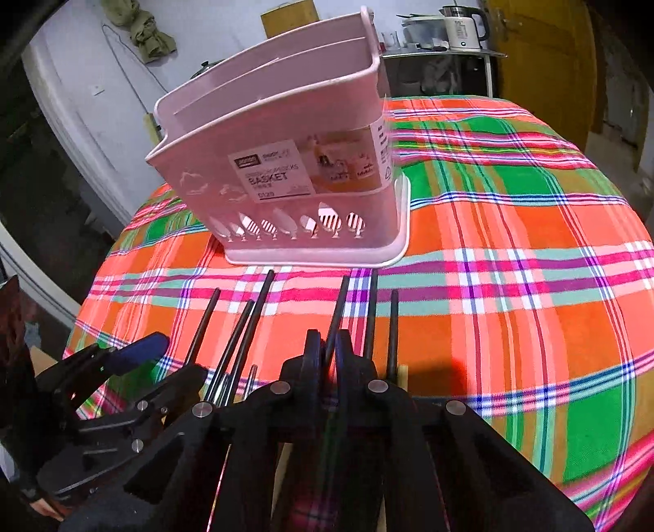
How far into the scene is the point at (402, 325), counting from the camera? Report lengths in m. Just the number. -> 0.122
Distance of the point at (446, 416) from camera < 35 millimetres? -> No.
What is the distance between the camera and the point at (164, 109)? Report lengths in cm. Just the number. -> 12.3
